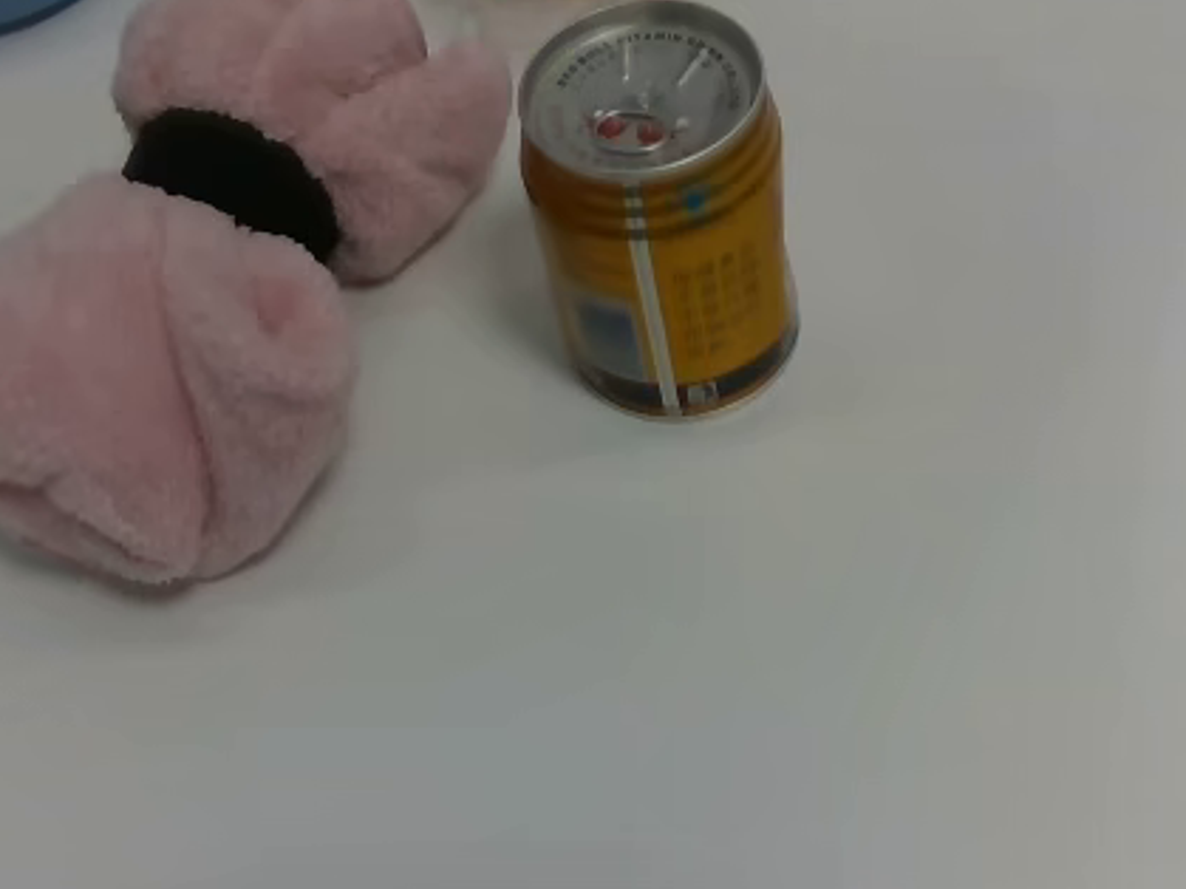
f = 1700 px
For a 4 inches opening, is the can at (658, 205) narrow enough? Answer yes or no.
Yes
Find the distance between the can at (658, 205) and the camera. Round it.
About 37 centimeters
